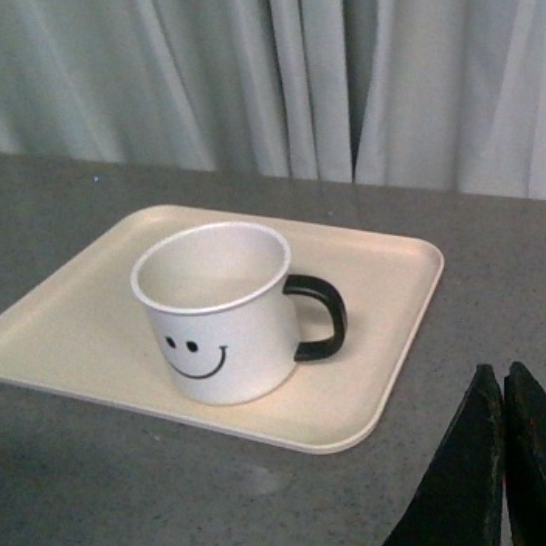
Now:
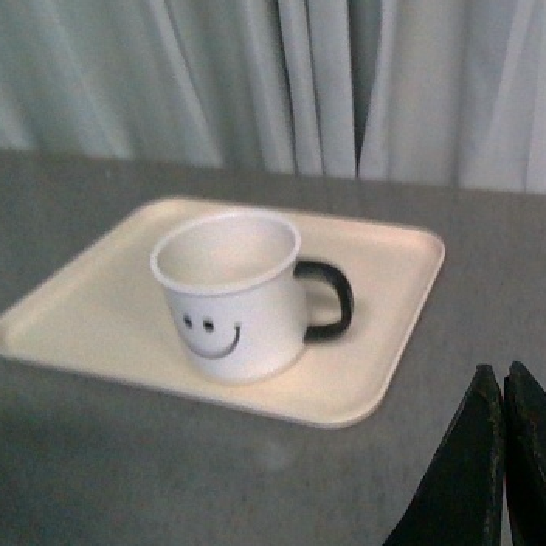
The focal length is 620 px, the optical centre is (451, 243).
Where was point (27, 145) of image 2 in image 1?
[12, 148]
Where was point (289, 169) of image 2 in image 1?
[283, 173]
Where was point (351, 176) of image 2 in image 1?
[347, 180]
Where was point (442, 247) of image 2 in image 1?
[441, 257]
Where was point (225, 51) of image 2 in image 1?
[217, 53]
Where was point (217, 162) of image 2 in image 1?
[209, 165]
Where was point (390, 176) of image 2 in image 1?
[387, 180]
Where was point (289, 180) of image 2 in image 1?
[283, 185]
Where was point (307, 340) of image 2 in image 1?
[299, 358]
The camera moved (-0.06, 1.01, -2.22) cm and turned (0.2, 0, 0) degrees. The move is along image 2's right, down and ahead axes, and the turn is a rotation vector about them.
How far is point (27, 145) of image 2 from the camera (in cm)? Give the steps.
In image 1: (12, 148)
Lens distortion: too large to triangulate
Depth by eye ≈ 77.6 cm
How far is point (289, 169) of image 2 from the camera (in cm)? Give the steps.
In image 1: (283, 173)
Lens distortion: small
Without the rotation = (283, 173) rotated by (-0.2, 0, 0) degrees = (283, 175)
Disparity in x = 283 - 289 = -6 px, too small to triangulate
Depth by eye ≈ 70.7 cm
